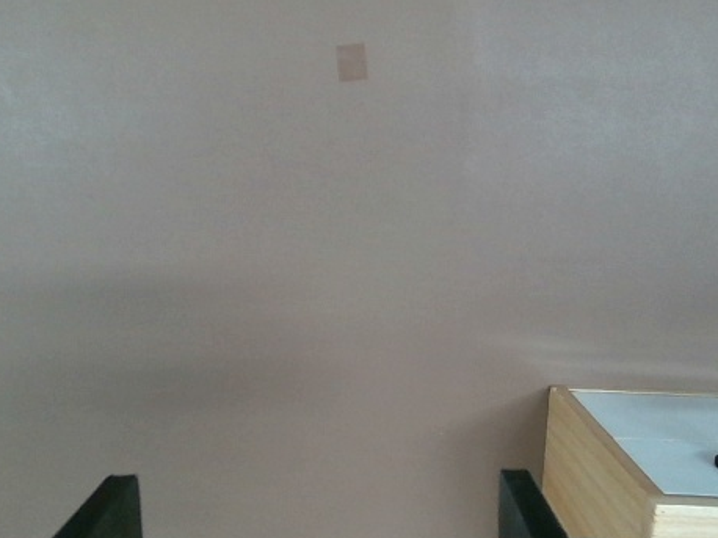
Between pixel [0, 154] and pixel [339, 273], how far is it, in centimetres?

Close to 31.1 cm.

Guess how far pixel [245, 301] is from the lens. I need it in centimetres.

It's 53.6 cm away.

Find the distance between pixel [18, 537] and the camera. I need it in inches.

The camera is 22.6 in from pixel [18, 537].

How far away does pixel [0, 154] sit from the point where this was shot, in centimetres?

The camera is 52.1 cm from pixel [0, 154].

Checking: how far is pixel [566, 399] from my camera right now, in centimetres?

Close to 50.8 cm.

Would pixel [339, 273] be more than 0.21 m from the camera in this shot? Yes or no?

Yes.

